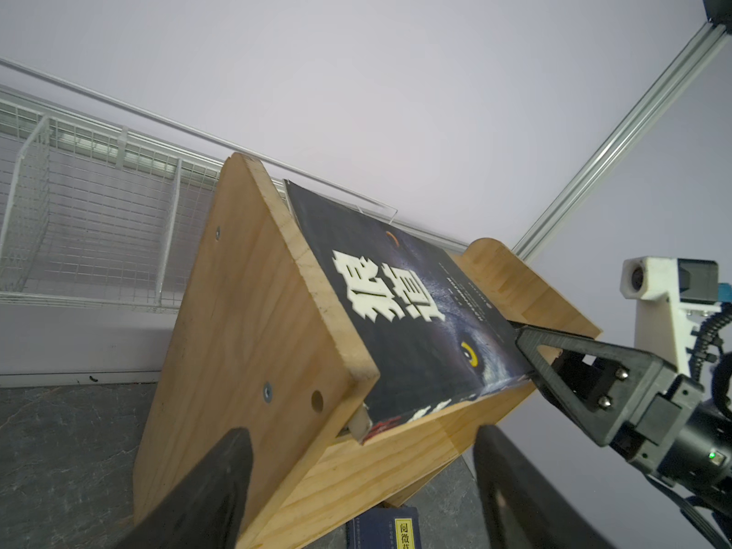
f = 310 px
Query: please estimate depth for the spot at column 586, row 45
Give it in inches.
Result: Roughly 19.9 inches from the viewpoint.
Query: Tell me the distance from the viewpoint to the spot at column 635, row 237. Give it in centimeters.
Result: Depth: 64.0 centimeters.
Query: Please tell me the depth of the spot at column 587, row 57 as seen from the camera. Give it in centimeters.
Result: Close to 52.3 centimeters.
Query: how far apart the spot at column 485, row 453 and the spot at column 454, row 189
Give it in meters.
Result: Close to 0.556 meters.
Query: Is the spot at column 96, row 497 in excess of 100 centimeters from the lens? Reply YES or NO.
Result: NO.
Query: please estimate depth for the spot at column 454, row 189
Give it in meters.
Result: Estimated at 0.591 meters.
